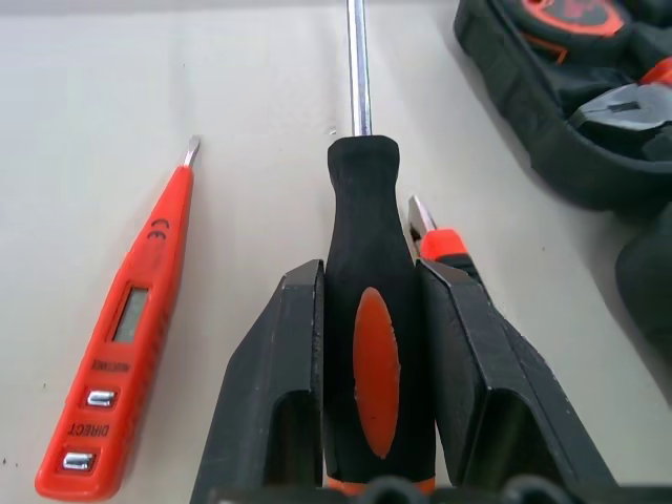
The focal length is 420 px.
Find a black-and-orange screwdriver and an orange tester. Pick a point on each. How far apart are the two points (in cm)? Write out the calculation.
Black-and-orange screwdriver: pixel (362, 305), depth ≈ 8.1 cm
Orange tester: pixel (124, 334), depth ≈ 10.7 cm
Gap in the image plane ≈ 6.1 cm
Depth gap = 10.7 - 8.1 = 2.6 cm
Total distance = sqrt(gap in the image plane^2 + depth gap^2) = sqrt(6.1^2 + 2.6^2) = 6.6 cm
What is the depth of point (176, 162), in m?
0.152
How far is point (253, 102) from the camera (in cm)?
17.4
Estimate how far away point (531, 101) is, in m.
0.163
